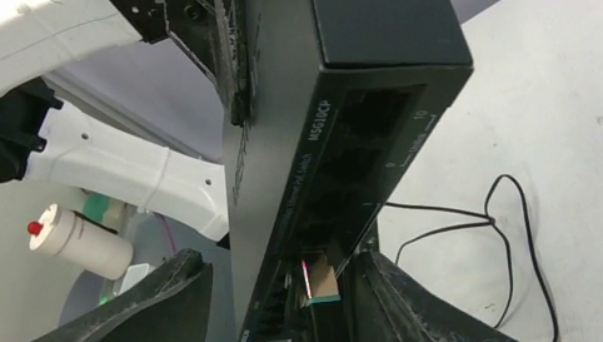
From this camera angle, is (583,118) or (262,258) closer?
(262,258)

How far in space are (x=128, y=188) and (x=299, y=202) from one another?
1.379 feet

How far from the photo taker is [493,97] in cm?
58.8

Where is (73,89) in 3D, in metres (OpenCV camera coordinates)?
(-0.338, -0.120, 0.798)

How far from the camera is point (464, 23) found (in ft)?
2.234

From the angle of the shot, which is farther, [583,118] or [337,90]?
[583,118]

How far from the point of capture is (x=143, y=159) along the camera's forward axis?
1.664ft

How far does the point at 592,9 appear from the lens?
55.5 centimetres

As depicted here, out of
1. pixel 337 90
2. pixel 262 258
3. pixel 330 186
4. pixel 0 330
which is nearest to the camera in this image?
pixel 337 90

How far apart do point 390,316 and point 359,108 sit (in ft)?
0.119

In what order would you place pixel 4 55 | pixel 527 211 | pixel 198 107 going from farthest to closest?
pixel 198 107 > pixel 527 211 > pixel 4 55

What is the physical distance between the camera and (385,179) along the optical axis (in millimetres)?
109

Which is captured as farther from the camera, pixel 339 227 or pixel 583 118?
pixel 583 118

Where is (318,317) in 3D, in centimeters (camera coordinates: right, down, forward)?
(0.4, 3.5, 13.0)

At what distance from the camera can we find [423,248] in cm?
55.3

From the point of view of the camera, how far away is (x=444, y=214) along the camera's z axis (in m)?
0.557

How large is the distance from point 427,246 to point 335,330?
1.448ft

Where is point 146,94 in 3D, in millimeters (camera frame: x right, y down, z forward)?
(-233, -114, 819)

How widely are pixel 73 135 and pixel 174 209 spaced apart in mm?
114

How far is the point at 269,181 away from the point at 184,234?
80.6 centimetres

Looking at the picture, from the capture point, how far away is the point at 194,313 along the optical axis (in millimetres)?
104

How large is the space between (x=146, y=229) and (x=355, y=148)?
3.155ft

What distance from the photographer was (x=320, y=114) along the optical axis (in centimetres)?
8.9
